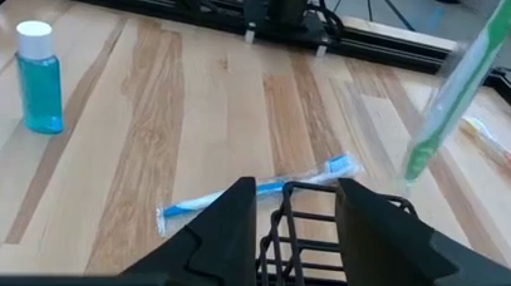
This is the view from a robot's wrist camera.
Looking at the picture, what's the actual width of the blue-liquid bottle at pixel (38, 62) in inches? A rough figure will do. 1 inch.
